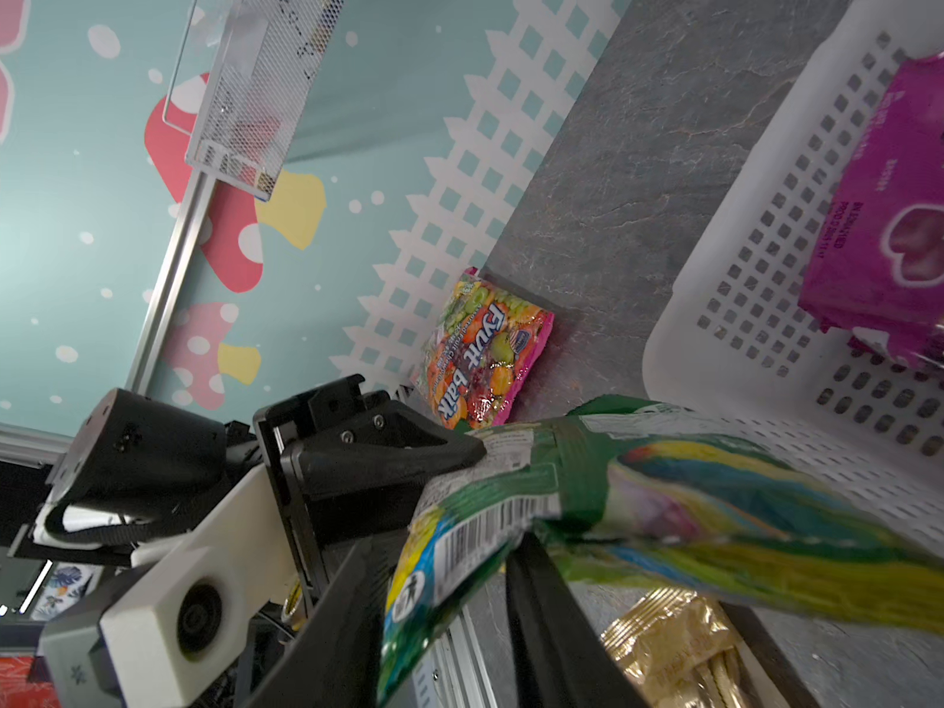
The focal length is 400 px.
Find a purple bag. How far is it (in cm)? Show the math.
Position in the image: (912, 278)
Endpoints: (910, 61), (910, 366)
Span in the image = 366 - 61 = 305 px
Physical span ~ 14.5 cm
Distance = focal length * physical span / span in the image = 400 * 14.5 / 305 = 19.0 cm
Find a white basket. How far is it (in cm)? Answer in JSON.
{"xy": [904, 441], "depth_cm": 21.9}
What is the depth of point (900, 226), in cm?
19.4
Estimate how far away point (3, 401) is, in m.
0.61
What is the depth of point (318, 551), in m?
0.18
